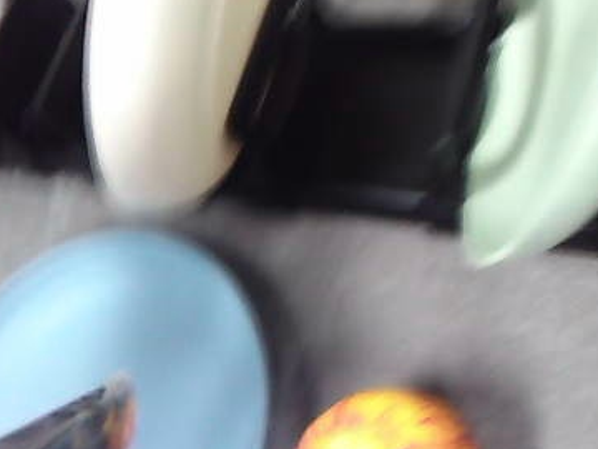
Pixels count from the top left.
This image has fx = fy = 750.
Prompt: Which of the two, point (221, 416) or point (120, 281), is further from the camera?
Response: Point (120, 281).

Prompt: Estimate the distance from the camera to the blue plate at (176, 374).
Response: It's about 15 in away.

Prompt: How far is point (544, 52) from where the picture was taken?
Response: 14 in.

Prompt: Is point (394, 54) in excess of 9 in from the lens? Answer yes or no.
Response: yes

Prompt: Check whether the distance from the camera to point (577, 160) is below 4 in. Answer yes or no.
Response: no

Prompt: camera to point (449, 133) distance pls
Response: Somewhere near 12 in.

